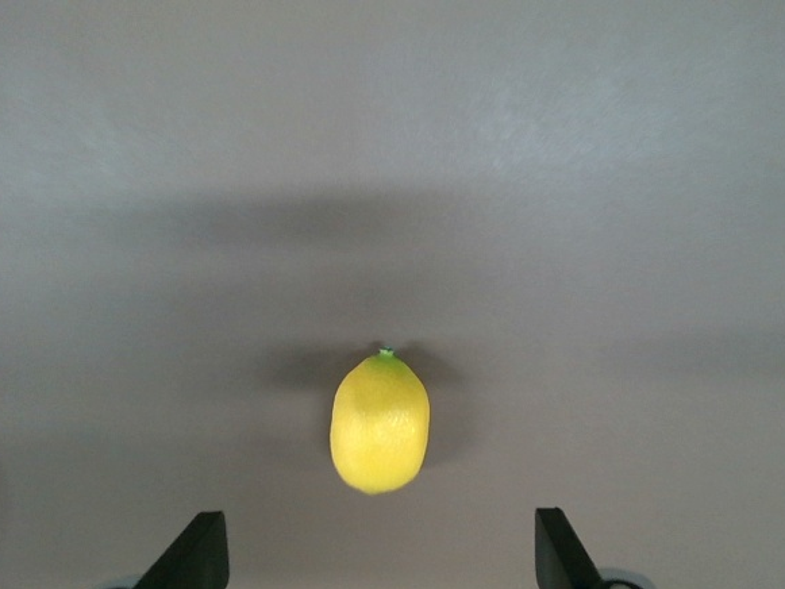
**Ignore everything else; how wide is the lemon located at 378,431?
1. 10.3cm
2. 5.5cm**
2

